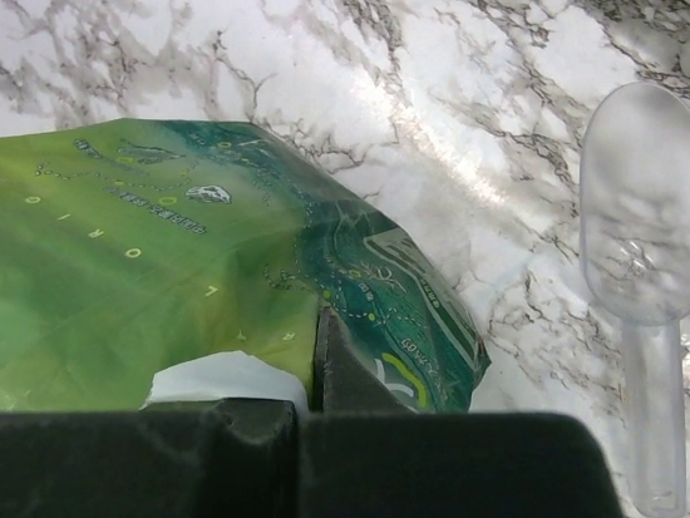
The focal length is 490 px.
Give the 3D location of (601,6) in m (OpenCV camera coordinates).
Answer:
(0.150, -0.148, 0.287)

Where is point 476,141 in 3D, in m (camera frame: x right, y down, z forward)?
(0.082, -0.074, 0.308)

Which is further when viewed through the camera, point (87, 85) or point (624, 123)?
point (87, 85)

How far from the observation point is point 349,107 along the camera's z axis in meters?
0.332

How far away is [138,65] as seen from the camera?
1.247 feet

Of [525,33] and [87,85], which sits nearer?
[525,33]

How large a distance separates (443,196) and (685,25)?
0.532ft

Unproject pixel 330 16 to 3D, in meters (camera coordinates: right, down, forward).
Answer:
(-0.010, -0.165, 0.335)

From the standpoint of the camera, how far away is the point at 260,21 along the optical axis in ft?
1.148

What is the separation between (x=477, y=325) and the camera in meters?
0.309

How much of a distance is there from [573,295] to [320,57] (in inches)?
8.89

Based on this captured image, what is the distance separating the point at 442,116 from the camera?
0.314 m

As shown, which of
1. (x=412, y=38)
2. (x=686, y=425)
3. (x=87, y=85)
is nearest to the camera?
(x=686, y=425)

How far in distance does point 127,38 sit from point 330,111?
18.3 centimetres

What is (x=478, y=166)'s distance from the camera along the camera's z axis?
308mm

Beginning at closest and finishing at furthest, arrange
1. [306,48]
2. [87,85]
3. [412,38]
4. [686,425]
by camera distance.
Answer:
[686,425] < [412,38] < [306,48] < [87,85]

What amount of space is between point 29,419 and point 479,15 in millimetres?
335

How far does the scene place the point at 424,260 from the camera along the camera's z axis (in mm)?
290

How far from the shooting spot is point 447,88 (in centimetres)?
31.3

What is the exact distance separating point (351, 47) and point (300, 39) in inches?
1.51

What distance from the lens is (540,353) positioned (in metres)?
0.299

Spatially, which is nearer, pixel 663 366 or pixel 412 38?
pixel 663 366

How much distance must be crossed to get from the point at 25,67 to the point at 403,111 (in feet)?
1.081
